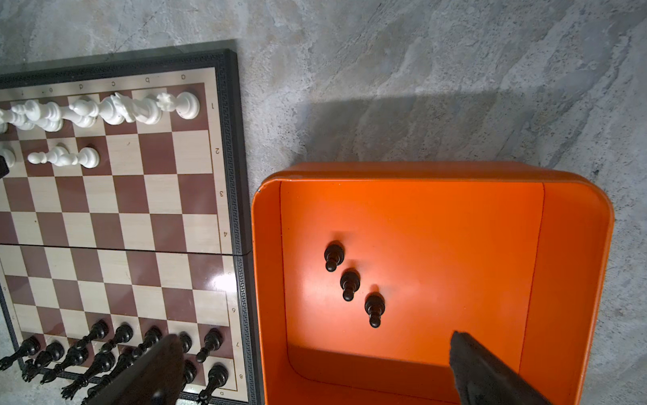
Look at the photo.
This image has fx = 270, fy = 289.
The distance between the lens and the point at column 199, row 262 is 9 inches.
The vector from the point at column 129, row 295 to the point at column 153, row 90 has a length of 7 inches.
From the lens, the point at column 393, row 17 is about 7 inches away.
